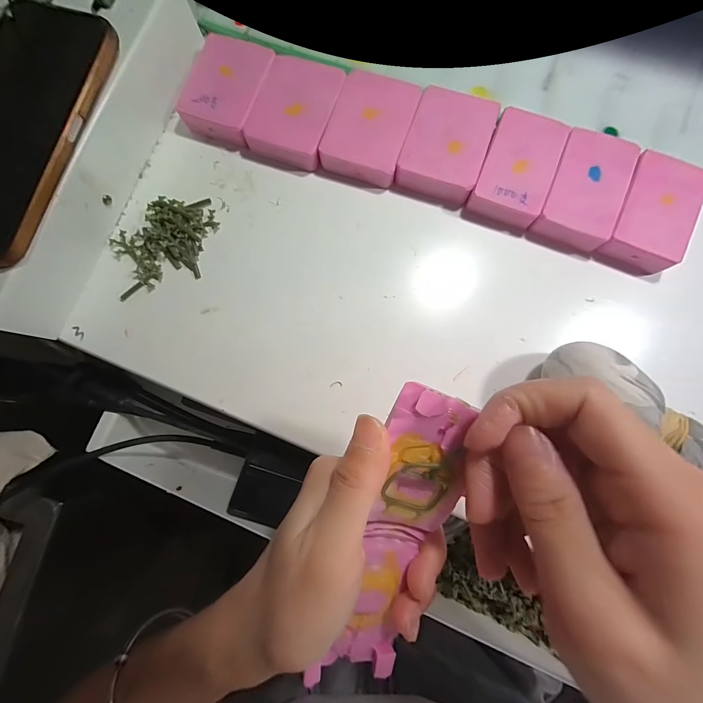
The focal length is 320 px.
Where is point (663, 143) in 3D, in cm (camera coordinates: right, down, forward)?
(21.2, -14.2, 22.0)

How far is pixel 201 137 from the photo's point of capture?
0.244m

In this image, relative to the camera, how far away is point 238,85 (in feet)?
0.751

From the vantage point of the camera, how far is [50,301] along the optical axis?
8.41 inches

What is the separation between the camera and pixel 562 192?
0.679ft

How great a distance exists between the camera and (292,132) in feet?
0.732

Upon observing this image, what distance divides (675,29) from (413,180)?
0.227 m

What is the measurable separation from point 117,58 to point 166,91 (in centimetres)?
3.8

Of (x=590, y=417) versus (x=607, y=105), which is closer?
(x=590, y=417)

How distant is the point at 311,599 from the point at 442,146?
0.258m

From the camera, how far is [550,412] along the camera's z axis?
0.337ft

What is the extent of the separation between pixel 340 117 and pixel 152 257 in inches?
6.47

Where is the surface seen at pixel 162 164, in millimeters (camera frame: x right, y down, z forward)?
(-144, -143, 247)

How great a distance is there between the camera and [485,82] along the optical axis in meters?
0.230

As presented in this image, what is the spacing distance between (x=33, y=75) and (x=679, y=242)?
1.404 feet

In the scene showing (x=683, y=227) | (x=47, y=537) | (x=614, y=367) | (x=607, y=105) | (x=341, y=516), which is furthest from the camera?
(x=47, y=537)

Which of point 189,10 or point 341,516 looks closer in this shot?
point 341,516

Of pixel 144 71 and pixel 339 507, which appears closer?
pixel 339 507

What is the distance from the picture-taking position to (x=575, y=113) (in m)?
0.226

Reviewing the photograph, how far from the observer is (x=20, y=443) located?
30.9 centimetres

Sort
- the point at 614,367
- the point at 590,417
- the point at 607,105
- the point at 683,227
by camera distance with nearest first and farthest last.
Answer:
the point at 590,417
the point at 614,367
the point at 683,227
the point at 607,105

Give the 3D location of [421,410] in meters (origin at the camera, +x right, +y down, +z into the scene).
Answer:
(0.028, 0.024, 0.129)

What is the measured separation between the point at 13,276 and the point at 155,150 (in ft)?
0.435
